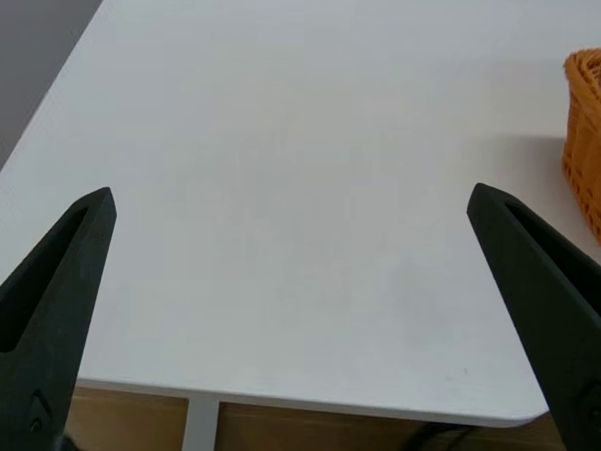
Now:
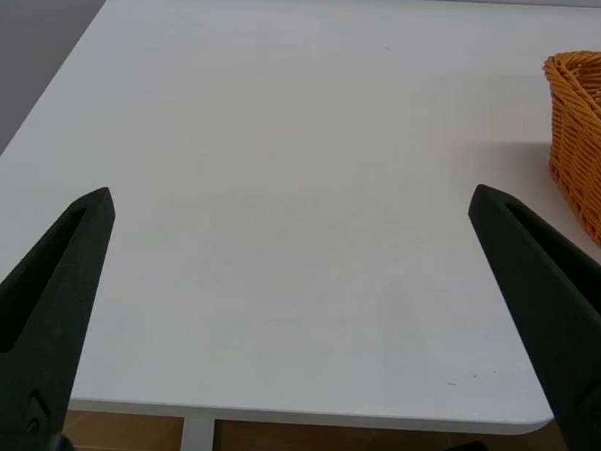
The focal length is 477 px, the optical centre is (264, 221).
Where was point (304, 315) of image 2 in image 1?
[311, 306]
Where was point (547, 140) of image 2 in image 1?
[562, 136]
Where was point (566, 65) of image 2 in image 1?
[588, 63]
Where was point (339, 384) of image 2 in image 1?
[341, 375]
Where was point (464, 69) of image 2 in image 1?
[484, 54]
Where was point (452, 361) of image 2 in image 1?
[450, 357]
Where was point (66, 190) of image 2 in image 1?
[85, 173]
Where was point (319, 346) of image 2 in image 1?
[324, 338]
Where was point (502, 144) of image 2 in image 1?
[517, 136]
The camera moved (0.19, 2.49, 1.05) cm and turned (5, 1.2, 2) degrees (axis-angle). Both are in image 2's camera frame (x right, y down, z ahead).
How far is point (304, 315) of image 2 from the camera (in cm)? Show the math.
In image 1: (311, 306)
Lens distortion: small
Corrected for the turn = (311, 306) rotated by (-5, -1.2, -2) degrees = (305, 348)
Disparity in y = 348 - 315 = 33 px
Pixels from centre = 348 - 221 = 127 px
Depth = (focal length * move down - pixels from centre * move ahead) / disparity = (477 * 2.49 - 127 * 1.05) / 33 = (1187.73 - 133.35) / 33 = 1054.38 / 33 = 32.0 cm
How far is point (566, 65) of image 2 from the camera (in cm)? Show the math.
In image 1: (588, 63)
Lens distortion: small
Corrected for the turn = (588, 63) rotated by (-5, -1.2, -2) degrees = (561, 99)
Disparity in y = 99 - 65 = 34 px
Pixels from centre = 99 - 221 = -122 px
Depth = (focal length * move down - pixels from centre * move ahead) / disparity = (477 * 2.49 - (-122) * 1.05) / 34 = (1187.73 - (-128.1)) / 34 = 1315.83 / 34 = 38.7 cm
